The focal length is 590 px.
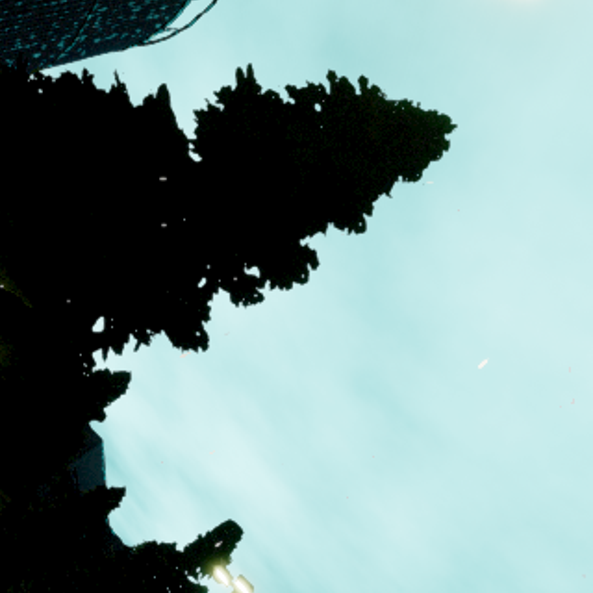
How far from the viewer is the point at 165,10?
48.0 feet

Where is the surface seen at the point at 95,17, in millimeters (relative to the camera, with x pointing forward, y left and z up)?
(12964, 4525, 6222)

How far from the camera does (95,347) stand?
36.7ft

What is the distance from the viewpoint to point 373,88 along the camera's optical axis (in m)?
13.2

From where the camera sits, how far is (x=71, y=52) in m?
14.4

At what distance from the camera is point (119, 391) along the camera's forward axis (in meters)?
34.5

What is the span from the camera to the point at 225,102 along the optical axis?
1197 centimetres

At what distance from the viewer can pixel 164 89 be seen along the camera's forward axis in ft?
37.8

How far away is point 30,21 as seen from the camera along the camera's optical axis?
457 inches

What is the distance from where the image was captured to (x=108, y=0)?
12.6 metres

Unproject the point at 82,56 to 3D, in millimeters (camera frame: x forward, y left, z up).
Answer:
(15491, 5754, 6398)
